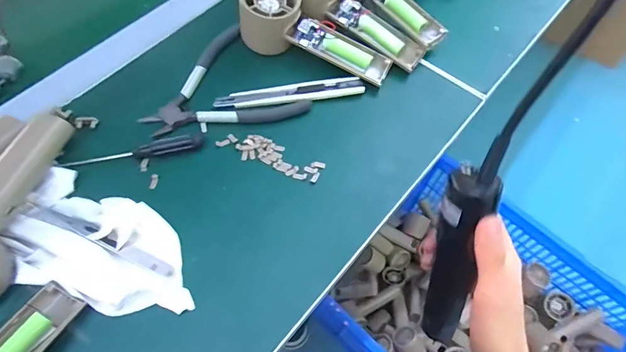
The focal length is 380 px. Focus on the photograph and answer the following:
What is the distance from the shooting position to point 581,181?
1147 millimetres

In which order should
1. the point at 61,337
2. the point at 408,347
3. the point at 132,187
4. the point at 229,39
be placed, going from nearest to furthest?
the point at 61,337
the point at 132,187
the point at 229,39
the point at 408,347

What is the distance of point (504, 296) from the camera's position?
27.8cm

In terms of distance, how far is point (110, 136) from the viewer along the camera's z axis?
1.209 ft

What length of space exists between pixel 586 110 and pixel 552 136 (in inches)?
5.70

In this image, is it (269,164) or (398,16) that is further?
(398,16)

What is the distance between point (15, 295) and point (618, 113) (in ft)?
4.936

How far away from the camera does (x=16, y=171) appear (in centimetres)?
29.4

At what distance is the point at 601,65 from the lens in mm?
1224

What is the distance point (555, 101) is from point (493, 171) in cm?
114.7

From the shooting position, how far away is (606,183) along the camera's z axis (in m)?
1.146

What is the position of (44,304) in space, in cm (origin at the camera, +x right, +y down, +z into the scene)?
(-19.0, 9.1, 27.3)

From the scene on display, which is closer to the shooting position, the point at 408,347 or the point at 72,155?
the point at 72,155

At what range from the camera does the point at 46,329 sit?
262 mm

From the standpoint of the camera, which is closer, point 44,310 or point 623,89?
point 44,310

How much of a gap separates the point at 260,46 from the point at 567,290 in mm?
777

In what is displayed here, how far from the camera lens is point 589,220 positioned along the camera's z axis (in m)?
1.145

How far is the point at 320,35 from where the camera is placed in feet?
1.251

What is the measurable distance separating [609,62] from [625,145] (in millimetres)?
269

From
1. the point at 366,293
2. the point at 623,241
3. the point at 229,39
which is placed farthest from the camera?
the point at 623,241

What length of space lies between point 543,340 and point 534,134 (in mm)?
660

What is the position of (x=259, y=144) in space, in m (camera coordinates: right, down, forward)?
(-0.049, -0.028, 0.347)

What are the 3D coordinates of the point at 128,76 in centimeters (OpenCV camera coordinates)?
(-18.4, -9.9, 38.3)
